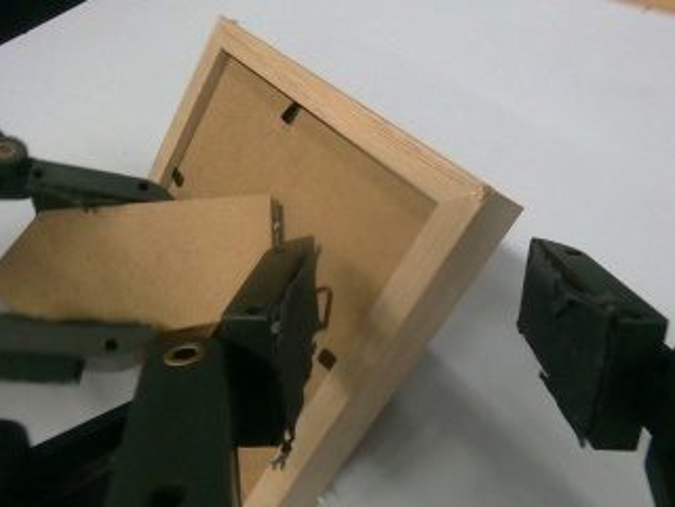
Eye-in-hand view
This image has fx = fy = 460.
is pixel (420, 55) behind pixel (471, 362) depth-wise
Yes
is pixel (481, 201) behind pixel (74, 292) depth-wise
No
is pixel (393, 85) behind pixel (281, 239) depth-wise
Yes
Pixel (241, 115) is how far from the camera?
15.5 cm
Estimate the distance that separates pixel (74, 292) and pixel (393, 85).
20.0 cm
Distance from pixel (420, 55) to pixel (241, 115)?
16.5 cm
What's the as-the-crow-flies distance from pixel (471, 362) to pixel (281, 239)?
8.3 cm
